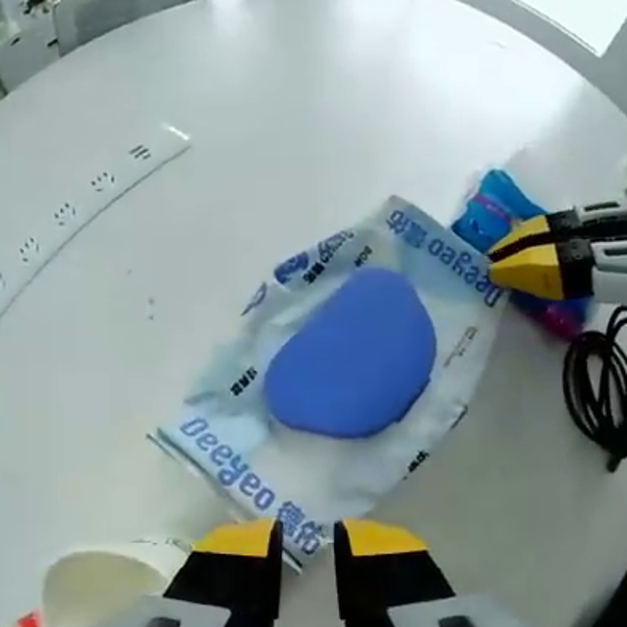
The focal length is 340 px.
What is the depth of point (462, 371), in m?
0.200
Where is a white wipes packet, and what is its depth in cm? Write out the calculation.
Location: (357, 371)
Opposite edges: (255, 293), (431, 444)
Size in the image = √((431 − 255)² + (444 − 293)²) = 232 px
Physical size ≈ 13.7 cm
Depth = focal length × physical size ÷ size in the image = 340 × 13.7 ÷ 232 = 20.1 cm
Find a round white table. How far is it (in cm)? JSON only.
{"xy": [309, 101], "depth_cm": 26.4}
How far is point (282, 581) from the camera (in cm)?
17.0
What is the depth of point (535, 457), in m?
0.200
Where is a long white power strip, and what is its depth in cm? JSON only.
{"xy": [54, 236], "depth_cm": 21.1}
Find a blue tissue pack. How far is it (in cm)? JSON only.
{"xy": [497, 209], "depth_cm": 21.3}
